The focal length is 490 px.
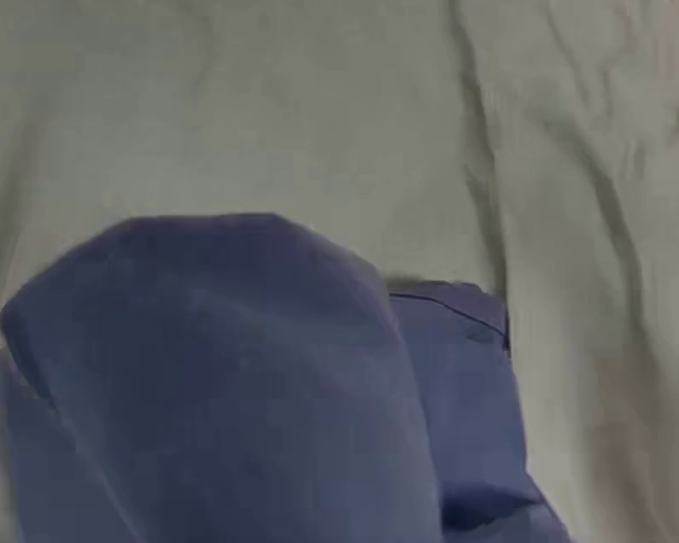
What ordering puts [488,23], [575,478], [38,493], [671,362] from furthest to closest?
[488,23]
[671,362]
[575,478]
[38,493]

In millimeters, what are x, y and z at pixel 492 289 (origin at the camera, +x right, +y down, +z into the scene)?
(71, 7, 220)

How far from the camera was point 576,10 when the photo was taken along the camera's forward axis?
0.374 meters

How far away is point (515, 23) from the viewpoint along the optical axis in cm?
33.5

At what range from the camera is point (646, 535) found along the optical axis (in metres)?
0.182

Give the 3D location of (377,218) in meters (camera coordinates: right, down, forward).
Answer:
(0.018, -0.025, 0.227)

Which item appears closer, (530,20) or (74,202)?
(74,202)

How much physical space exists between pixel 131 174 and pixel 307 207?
0.086m

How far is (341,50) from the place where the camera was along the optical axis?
279 millimetres

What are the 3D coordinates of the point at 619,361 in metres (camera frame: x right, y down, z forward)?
(0.144, 0.043, 0.220)

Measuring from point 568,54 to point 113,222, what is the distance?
33.8 cm

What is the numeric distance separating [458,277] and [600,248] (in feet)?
0.319

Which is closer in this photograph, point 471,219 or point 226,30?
point 471,219

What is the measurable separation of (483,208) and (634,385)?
0.122 metres

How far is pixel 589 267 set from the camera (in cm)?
24.0

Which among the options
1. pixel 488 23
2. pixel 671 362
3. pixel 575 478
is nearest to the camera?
pixel 575 478

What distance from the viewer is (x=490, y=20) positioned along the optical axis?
32.8cm

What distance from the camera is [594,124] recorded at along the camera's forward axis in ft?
0.975

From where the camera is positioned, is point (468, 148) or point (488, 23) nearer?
point (468, 148)

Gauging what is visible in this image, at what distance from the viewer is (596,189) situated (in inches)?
10.55

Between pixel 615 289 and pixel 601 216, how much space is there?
0.047 metres

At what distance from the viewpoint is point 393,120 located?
0.259m

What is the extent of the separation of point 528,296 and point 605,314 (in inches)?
1.94
